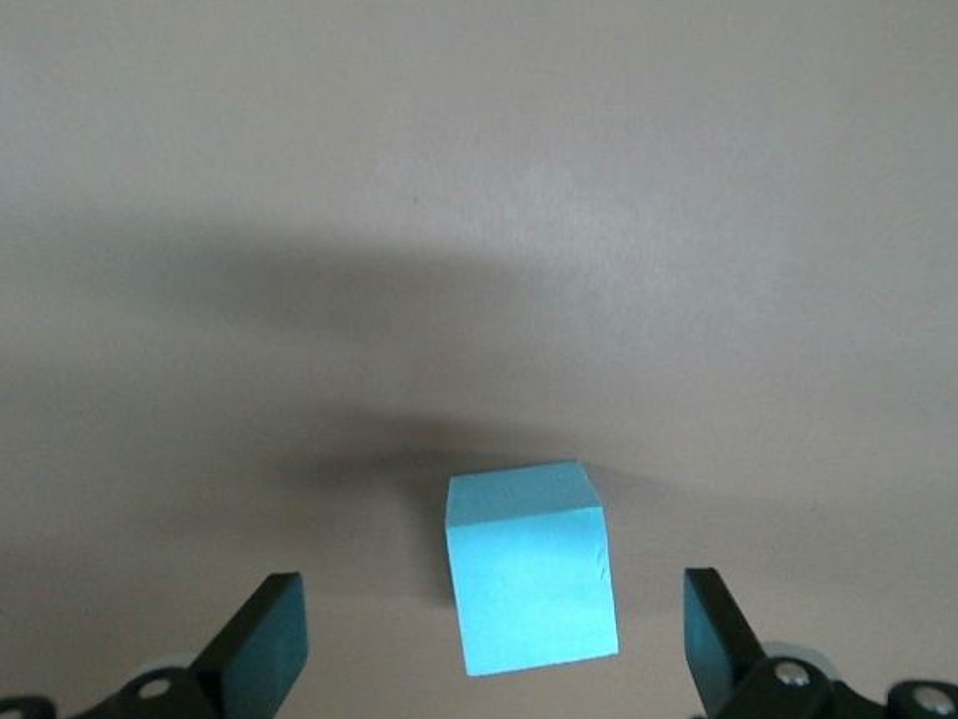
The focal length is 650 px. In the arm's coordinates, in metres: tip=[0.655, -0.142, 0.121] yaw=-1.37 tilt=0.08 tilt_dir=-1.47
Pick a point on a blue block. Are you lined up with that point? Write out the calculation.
Blue block: at (524, 527)
Where the gripper would land: (488, 441)
Error right in the image ≈ 0.013 m
Error up in the image ≈ -0.017 m
Image right, in the arm's axes = (cos(yaw), sin(yaw)) = (cos(-1.37), sin(-1.37)) = (0.199, -0.980)
Image up, in the arm's axes = (-sin(yaw), cos(yaw)) = (0.980, 0.199)
Move = error right · image right + error up · image up = 0.013 · (0.199, -0.980) + (-0.017) · (0.980, 0.199) = (-0.014, -0.016) m
New position = tip + move = (0.655, -0.142) + (-0.014, -0.016) = (0.641, -0.158) m
Length of the move = √((-0.014)² + (-0.016)²) = 0.021 m
Lined up (within 0.02 m)? 0.021 ≥ 0.02, so no
